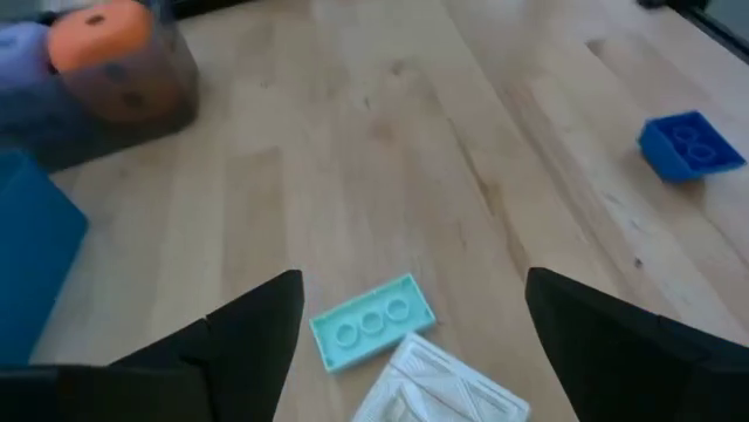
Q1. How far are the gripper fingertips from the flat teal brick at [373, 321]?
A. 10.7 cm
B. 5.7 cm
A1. A

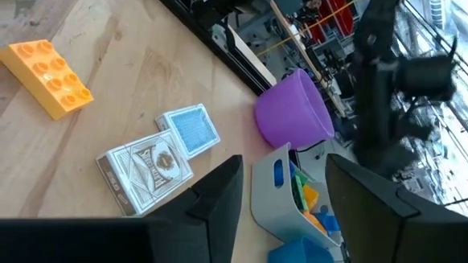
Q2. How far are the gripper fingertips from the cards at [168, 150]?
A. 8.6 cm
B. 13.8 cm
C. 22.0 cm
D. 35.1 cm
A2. C

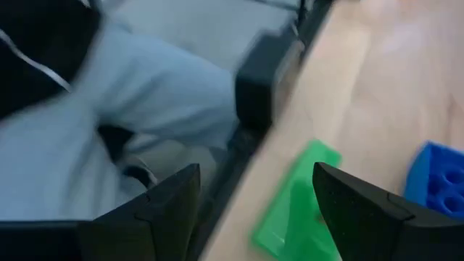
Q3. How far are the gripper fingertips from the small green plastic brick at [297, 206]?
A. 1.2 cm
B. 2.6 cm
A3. B

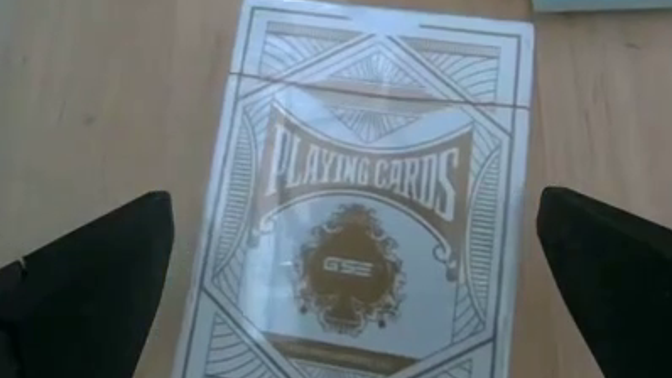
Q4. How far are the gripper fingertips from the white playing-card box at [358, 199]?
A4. 2.2 cm

